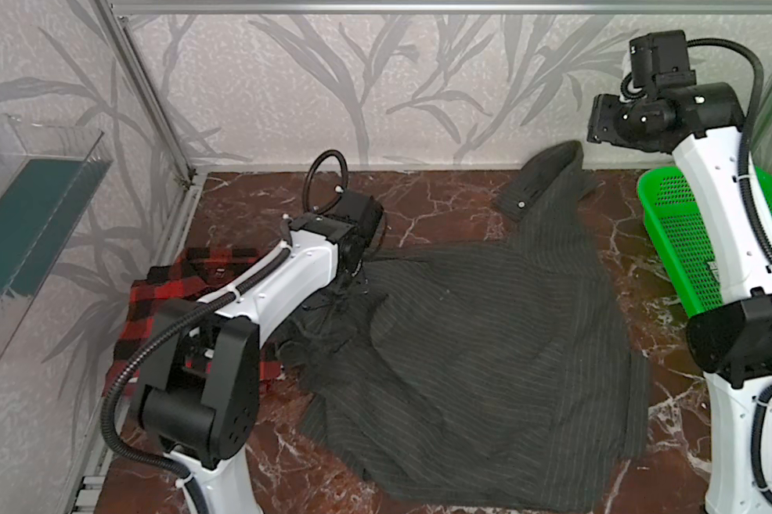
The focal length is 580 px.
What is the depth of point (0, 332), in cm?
62.3
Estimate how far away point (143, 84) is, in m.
1.079
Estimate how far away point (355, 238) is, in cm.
70.7
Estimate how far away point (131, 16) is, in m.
0.997
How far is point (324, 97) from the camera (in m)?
1.153
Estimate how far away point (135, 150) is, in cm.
111.5
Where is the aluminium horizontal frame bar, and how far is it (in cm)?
(124, 6), 96.7 cm
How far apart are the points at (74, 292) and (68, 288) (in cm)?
1.9
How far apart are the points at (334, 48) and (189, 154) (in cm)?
43.4
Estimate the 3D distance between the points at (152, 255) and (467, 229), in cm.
63.9
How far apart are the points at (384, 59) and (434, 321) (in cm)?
49.7
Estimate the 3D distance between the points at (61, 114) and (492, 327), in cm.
76.5
